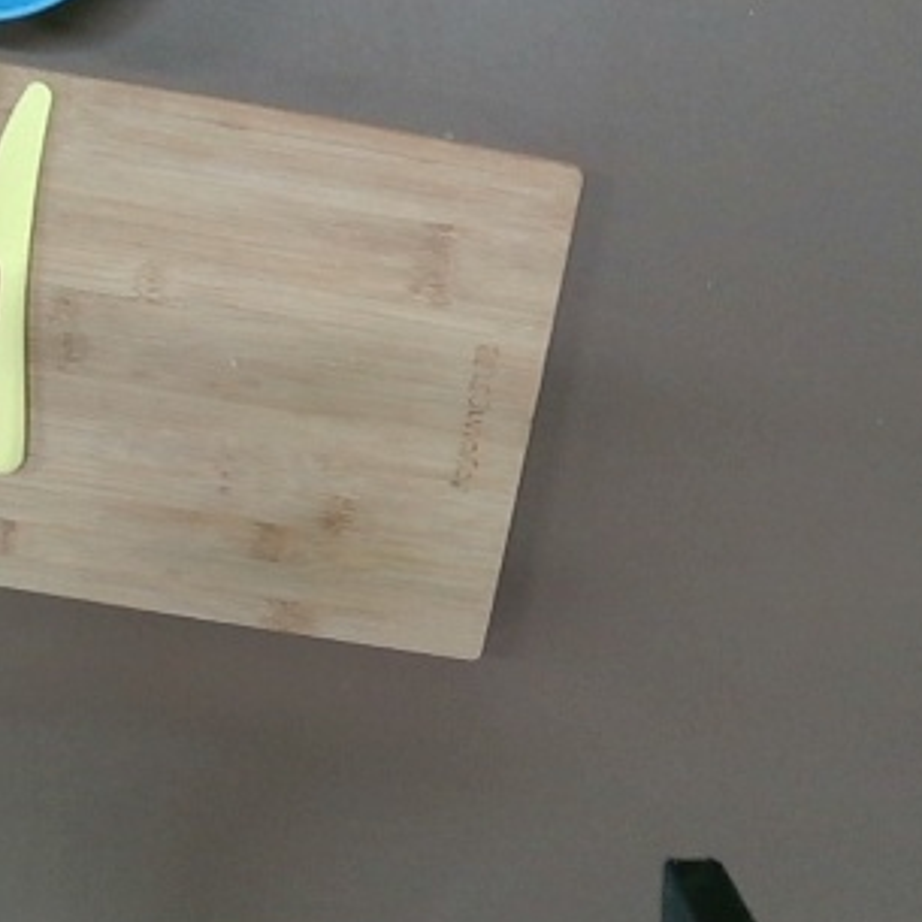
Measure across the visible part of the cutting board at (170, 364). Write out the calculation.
Physical size ≈ 23.7 cm
Endpoints: (127, 606), (219, 100)
Apparent size = √((219 - 127)² + (606 - 100)²) = 514 px
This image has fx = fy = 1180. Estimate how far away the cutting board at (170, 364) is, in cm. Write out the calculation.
Distance = focal length × physical size / apparent size = 1180 × 23.7 / 514 = 54.4 cm
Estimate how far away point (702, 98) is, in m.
0.508
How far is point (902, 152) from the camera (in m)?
0.514
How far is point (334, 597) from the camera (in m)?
0.557
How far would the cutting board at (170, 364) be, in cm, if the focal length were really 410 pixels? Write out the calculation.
Distance = focal length × physical size / apparent size = 410 × 23.7 / 514 = 18.9 cm
